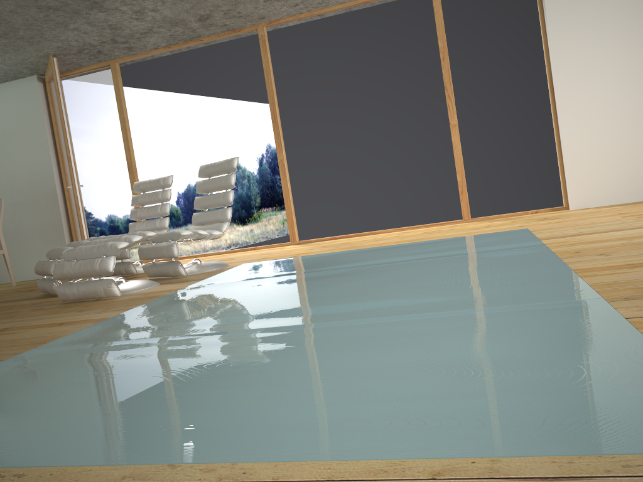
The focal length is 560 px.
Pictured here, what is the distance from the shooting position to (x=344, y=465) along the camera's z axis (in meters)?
1.03

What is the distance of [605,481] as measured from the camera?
857 mm

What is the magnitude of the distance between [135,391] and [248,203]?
4.70 metres

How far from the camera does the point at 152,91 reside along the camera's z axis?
6.50m

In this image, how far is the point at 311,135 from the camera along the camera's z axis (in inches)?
239

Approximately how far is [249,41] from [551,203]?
3619mm

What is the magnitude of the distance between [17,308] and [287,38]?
3.75 m

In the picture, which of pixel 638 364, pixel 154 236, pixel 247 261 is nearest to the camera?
pixel 638 364

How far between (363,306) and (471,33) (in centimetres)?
410

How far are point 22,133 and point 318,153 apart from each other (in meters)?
3.73

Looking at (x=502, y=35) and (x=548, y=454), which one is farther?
(x=502, y=35)

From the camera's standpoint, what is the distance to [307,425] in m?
1.23

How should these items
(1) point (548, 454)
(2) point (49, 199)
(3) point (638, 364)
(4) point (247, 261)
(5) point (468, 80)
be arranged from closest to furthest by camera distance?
(1) point (548, 454), (3) point (638, 364), (4) point (247, 261), (5) point (468, 80), (2) point (49, 199)

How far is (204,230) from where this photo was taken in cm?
506

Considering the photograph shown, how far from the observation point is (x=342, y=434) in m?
1.16

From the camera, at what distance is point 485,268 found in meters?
2.86

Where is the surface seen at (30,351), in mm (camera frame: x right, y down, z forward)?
(-1314, 576, 2512)

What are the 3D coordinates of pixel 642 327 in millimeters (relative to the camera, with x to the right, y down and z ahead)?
(895, 289, 1554)

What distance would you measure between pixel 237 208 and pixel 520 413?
5.43 meters

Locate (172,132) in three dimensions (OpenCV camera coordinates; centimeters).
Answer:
(-173, -107, 647)

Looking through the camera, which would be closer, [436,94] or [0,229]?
[436,94]

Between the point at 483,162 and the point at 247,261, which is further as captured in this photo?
the point at 483,162

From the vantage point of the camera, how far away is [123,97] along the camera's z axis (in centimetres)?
660
